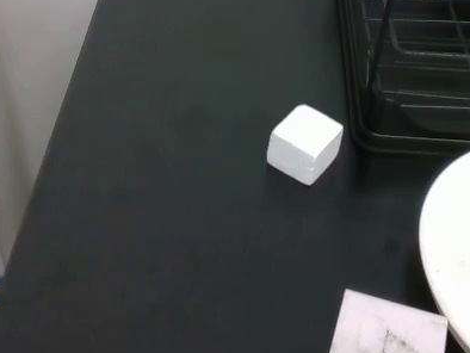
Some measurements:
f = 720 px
Q1. What gripper opening do I need for the white block @ (305, 140), in cm? Digits only.
A1. 4.3

Q2. What's the depth of the white block @ (305, 140) in this frame, in cm? Digits only.
A2. 44.9

Q3. I want to know how far the white block @ (305, 140) is from the rack @ (440, 84). Answer in cm. Digits only.
A3. 13.8

